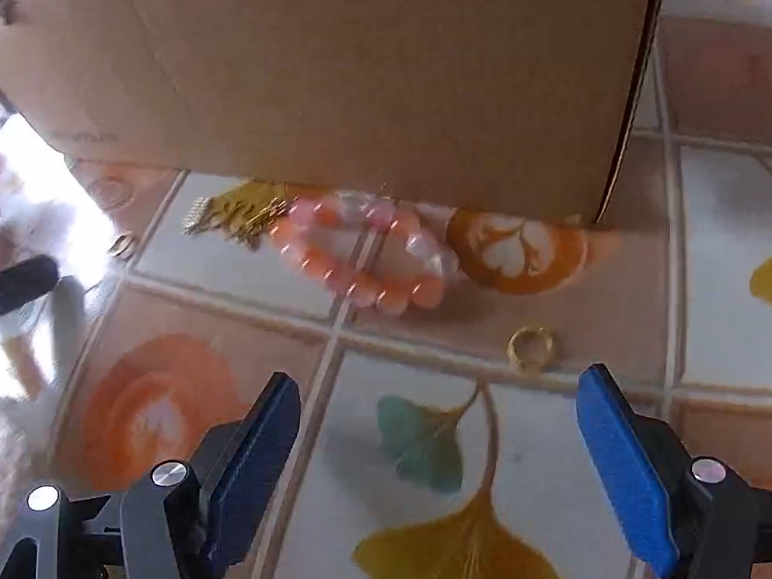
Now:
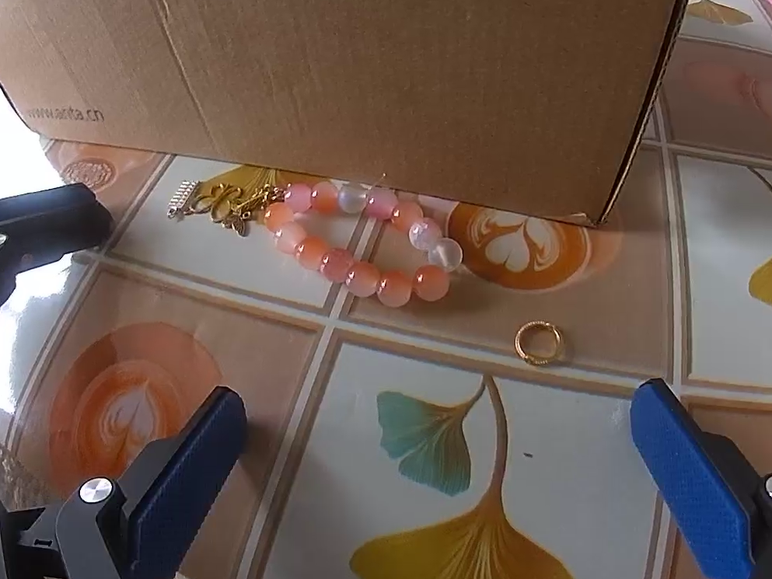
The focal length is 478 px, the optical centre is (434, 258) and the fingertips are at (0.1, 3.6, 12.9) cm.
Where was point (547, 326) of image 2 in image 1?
[540, 331]
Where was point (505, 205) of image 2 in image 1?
[502, 209]
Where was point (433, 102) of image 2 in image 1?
[418, 114]
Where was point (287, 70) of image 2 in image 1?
[277, 91]
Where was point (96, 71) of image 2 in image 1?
[103, 99]
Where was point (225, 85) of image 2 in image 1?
[222, 107]
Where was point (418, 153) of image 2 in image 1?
[412, 163]
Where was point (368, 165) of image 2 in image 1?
[368, 175]
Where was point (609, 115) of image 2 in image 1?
[590, 120]
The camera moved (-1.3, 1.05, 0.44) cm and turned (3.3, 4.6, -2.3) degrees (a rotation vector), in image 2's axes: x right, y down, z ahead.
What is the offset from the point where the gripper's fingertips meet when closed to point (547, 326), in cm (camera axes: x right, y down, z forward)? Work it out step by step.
Match in image 1: (540, 331)
Lens distortion: small
Corrected for the turn = (540, 331) rotated by (-3.3, -4.6, 2.3) degrees = (498, 362)
Shift in x = 498 − 547 = -49 px
Pixels from centre = 498 − 434 = 64 px
Depth = (focal length × move right − pixels from centre × move ahead) ÷ shift = (478 × (-1.3) − 64 × 0.44) ÷ (-49) = (-621.4 − 28.16) ÷ (-49) = -649.56 ÷ (-49) = 13.3 cm
Right of the camera = (x − centre x) × depth ÷ focal length = (547 − 434) × 13.3 ÷ 478 = 3.1 cm
Down from the camera = (y − centre y) × depth ÷ focal length = (326 − 258) × 13.3 ÷ 478 = 1.9 cm
From the fingertips = (right, down, depth) − fingertips = (3.1, 1.9, 13.3) − (0.1, 3.6, 12.9) = (3.0, -1.7, 0.4) cm
Between the fingers? maybe
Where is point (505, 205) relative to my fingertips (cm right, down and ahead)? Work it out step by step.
Match in image 1: (502, 209)
Lens distortion: small
Corrected for the turn = (502, 209) rotated by (-3.3, -4.6, 2.3) degrees = (464, 239)
Shift in x = 464 − 505 = -41 px
Pixels from centre = 464 − 434 = 30 px
Depth = (focal length × move right − pixels from centre × move ahead) ÷ shift = (478 × (-1.3) − 30 × 0.44) ÷ (-41) = (-621.4 − 13.2) ÷ (-41) = -634.6 ÷ (-41) = 15.5 cm
Right of the camera = (x − centre x) × depth ÷ focal length = (505 − 434) × 15.5 ÷ 478 = 2.3 cm
Down from the camera = (y − centre y) × depth ÷ focal length = (205 − 258) × 15.5 ÷ 478 = -1.7 cm
From the fingertips = (right, down, depth) − fingertips = (2.3, -1.7, 15.5) − (0.1, 3.6, 12.9) = (2.2, -5.3, 2.6) cm
Between the fingers? no
